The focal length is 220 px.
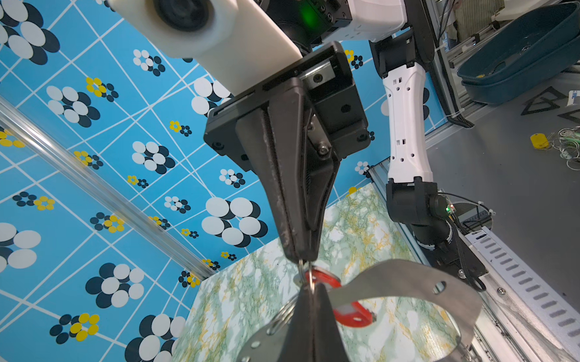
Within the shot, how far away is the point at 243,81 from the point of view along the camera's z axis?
0.427ft

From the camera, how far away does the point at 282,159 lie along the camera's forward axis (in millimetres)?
107

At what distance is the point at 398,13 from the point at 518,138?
1.316 ft

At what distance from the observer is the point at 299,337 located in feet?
0.214

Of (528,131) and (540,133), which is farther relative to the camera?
(528,131)

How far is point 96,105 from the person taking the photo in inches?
24.60

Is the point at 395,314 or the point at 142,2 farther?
the point at 395,314

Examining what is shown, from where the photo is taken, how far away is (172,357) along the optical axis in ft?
2.210

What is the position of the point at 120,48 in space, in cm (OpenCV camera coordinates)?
(-40.4, -30.1, 55.6)

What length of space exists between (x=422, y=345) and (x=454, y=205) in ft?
0.850

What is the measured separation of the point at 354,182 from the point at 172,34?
0.687 m

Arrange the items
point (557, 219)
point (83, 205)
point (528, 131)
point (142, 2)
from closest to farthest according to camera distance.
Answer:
point (142, 2) → point (557, 219) → point (528, 131) → point (83, 205)

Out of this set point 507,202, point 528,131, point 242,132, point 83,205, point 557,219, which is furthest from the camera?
point 83,205

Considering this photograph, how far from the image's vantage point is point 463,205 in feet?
1.382

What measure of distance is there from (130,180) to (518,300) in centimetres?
93.8

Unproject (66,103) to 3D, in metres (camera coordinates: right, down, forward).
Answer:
(-0.577, -0.192, 0.624)

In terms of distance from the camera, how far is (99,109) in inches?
24.80

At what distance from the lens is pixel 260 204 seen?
77.7 cm

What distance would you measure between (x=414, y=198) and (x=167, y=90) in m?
0.635

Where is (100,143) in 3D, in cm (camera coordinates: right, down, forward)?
(-53.2, -10.3, 67.5)

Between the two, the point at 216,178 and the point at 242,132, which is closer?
the point at 242,132

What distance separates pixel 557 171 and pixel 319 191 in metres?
0.517

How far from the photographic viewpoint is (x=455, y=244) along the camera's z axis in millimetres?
374
